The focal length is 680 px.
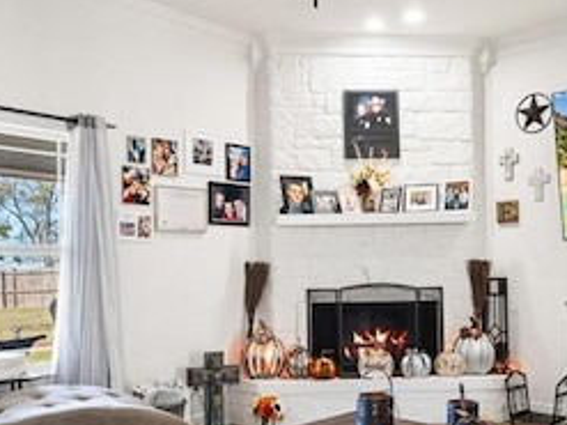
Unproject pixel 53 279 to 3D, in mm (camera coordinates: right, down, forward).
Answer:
(-1373, 422, 4258)

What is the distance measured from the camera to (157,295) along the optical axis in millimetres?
4610

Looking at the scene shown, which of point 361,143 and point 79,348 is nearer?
point 79,348

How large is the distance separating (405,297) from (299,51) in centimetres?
199

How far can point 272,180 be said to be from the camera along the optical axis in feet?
16.9

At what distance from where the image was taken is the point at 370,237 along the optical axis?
506 centimetres

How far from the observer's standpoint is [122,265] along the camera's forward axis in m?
4.46

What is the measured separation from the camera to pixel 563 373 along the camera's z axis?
4.64 metres

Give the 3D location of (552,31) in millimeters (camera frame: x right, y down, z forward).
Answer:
(1964, -1305, 4911)

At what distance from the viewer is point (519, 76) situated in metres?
5.11

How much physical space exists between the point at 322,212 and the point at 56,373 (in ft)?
7.02

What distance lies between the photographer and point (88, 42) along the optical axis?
14.7 feet

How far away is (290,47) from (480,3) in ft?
4.67

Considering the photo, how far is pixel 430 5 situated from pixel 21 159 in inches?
109

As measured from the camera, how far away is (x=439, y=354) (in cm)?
484

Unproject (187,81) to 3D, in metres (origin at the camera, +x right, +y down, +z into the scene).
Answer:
(-0.65, -0.89, 4.96)

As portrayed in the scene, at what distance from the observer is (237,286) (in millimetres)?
5075

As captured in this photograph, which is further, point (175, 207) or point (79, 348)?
point (175, 207)

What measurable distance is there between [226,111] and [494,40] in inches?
83.2

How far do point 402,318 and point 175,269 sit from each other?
1697 millimetres
